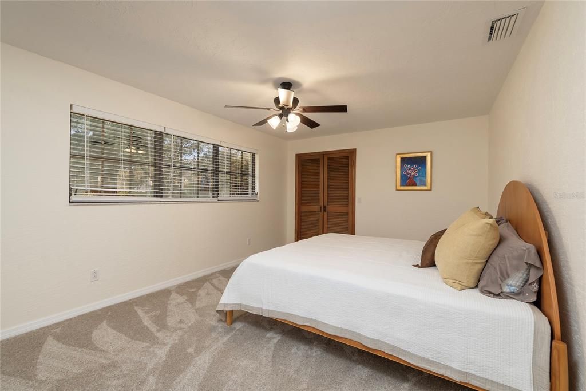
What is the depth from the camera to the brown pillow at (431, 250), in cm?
192.0
